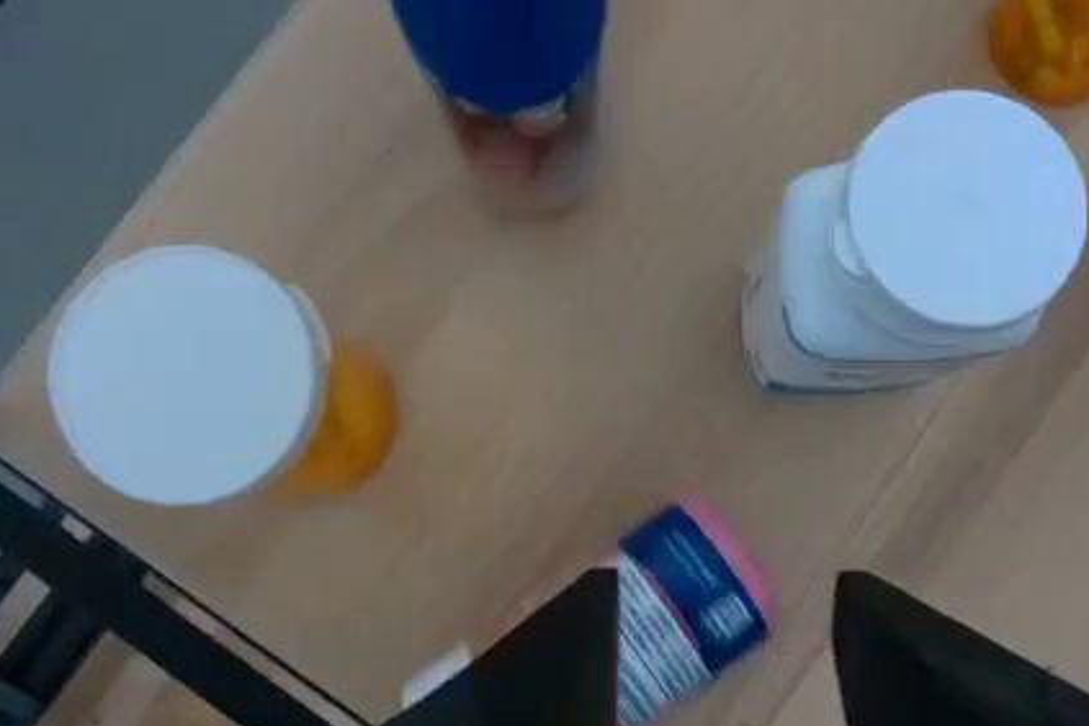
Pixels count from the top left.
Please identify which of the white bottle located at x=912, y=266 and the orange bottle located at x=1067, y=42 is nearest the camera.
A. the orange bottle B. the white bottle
B. the white bottle
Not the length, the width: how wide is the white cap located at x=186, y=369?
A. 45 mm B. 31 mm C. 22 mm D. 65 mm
A. 45 mm
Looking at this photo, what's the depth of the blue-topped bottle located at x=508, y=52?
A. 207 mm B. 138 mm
B. 138 mm
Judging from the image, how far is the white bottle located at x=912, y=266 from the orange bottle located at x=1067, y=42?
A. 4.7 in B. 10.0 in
A. 4.7 in
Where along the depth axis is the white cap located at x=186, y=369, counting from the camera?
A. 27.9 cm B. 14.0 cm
B. 14.0 cm
